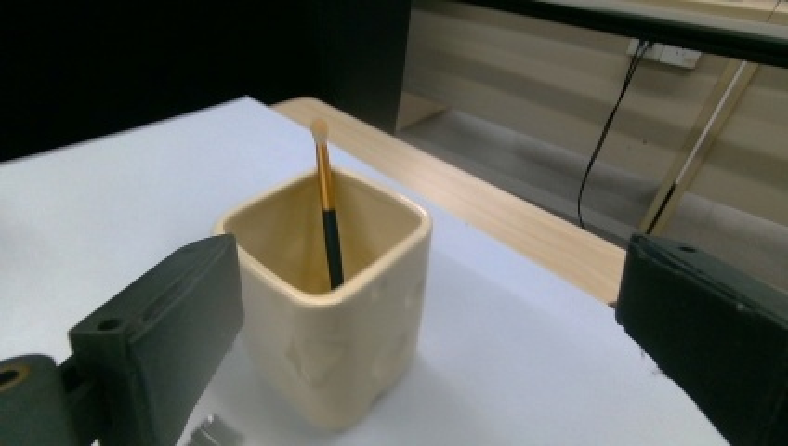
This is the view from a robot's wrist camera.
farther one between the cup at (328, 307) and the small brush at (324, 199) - the small brush
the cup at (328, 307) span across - 0.124 m
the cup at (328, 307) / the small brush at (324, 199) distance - 0.079 m
